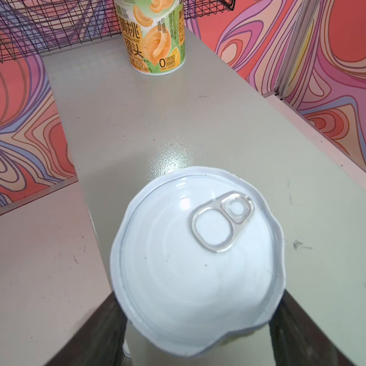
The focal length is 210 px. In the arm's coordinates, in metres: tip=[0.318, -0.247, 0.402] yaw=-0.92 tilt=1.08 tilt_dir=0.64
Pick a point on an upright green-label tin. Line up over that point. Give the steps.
Upright green-label tin: at (200, 254)
Spot straight below the gripper: (194, 298)
Offset right in the picture ≈ 0.002 m
Offset up in the picture ≈ 0.011 m
Picture right, in the arm's axes = (cos(yaw), sin(yaw)) = (cos(-0.92), sin(-0.92)) = (0.606, -0.796)
Picture up, in the arm's axes = (-sin(yaw), cos(yaw)) = (0.796, 0.606)
Move = offset right · picture right + offset up · picture up = 0.002 · (0.606, -0.796) + 0.011 · (0.796, 0.606) = (0.010, 0.005) m
Goal = tip + move = (0.318, -0.247) + (0.010, 0.005) = (0.328, -0.242) m
Distance to move = √(0.010² + 0.005²) = 0.011 m
Lined up before the move (within 0.02 m)? 0.011 < 0.02, so yes
